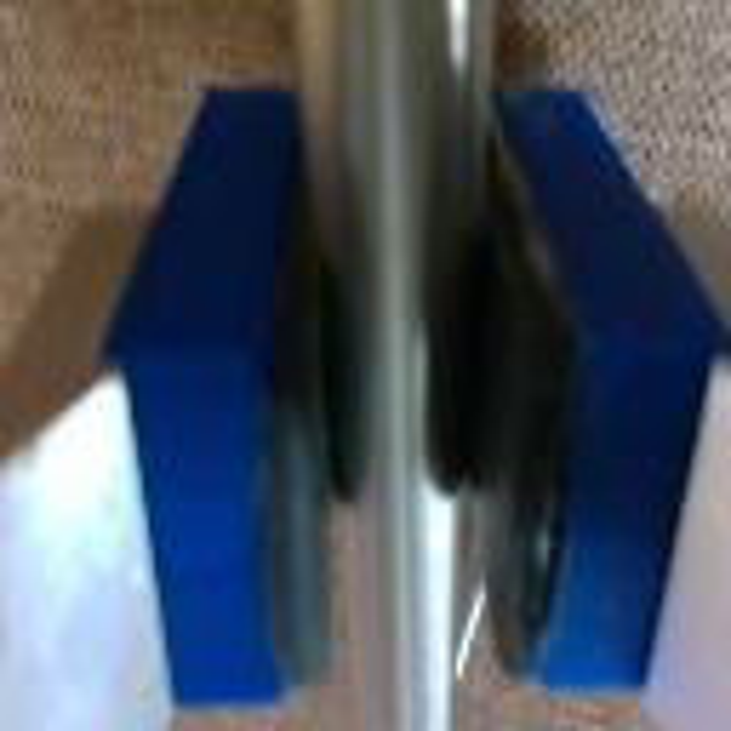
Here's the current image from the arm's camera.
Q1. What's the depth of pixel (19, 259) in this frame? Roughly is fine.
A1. Looks like 12 cm.

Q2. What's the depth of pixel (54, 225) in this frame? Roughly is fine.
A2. Looks like 12 cm.

